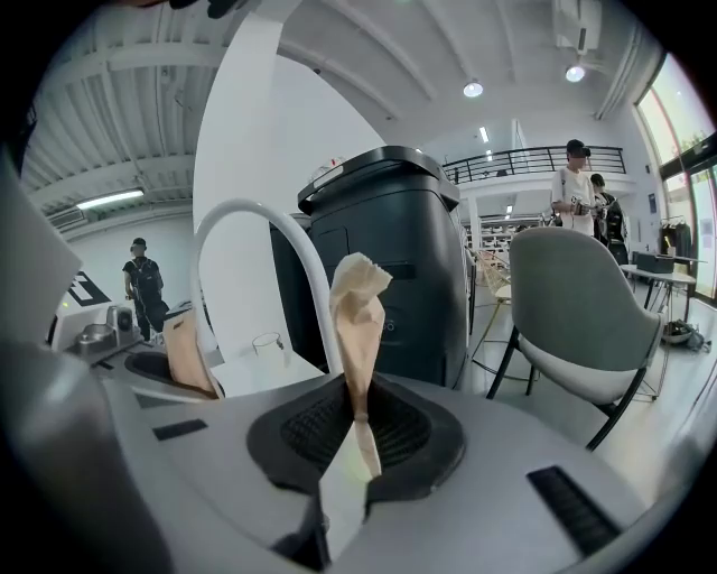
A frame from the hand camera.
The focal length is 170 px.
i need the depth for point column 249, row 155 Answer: Its depth is about 42.3 cm.
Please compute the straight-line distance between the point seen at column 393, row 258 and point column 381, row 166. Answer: About 25.0 cm apart.
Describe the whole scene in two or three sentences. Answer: A gripper holds a crumpled tan item in a bright, white-walled room with a high ceiling. A large black bin stands ahead, with a grey chair to its right. People are standing in the background, and there is a black-railed upper level behind them on the right.
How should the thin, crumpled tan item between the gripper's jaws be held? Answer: Gently, without tearing it
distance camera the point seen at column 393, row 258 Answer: Approximately 44.2 cm.
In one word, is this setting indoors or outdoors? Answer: Indoors
